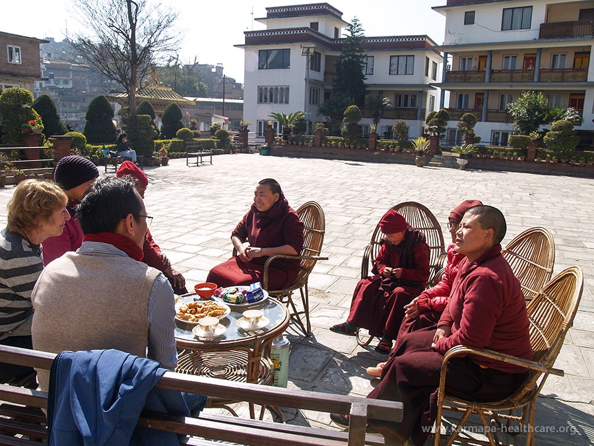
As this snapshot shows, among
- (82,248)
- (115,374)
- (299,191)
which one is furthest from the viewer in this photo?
(299,191)

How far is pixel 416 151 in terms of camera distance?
22859 mm

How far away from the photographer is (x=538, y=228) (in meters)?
3.31

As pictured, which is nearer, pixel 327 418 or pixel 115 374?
pixel 115 374

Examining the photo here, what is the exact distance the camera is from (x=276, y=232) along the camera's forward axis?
4.00 meters

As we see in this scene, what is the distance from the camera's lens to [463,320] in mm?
2350

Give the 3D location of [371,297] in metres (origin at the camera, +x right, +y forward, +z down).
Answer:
(0.57, 3.66, 0.57)

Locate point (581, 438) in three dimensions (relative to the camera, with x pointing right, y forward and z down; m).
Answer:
(1.61, 2.69, 1.22)

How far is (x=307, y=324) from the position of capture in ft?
13.2

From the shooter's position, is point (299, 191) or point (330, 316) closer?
point (330, 316)

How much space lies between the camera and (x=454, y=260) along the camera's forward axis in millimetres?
3350

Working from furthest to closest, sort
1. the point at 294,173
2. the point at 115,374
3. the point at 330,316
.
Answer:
1. the point at 294,173
2. the point at 330,316
3. the point at 115,374

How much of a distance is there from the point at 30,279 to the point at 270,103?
3419 cm

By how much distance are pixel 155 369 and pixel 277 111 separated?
34530mm

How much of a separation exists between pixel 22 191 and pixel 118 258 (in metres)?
1.12

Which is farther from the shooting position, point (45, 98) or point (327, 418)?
point (45, 98)

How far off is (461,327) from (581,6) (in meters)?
31.1

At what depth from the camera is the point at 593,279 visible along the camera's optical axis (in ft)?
19.3

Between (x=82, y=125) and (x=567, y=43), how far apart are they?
56.1 meters

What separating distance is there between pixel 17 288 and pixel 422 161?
69.6ft

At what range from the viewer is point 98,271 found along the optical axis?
5.67 ft

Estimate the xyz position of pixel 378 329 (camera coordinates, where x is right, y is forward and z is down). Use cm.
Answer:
(62, 362, 81)

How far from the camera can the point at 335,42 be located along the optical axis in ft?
115
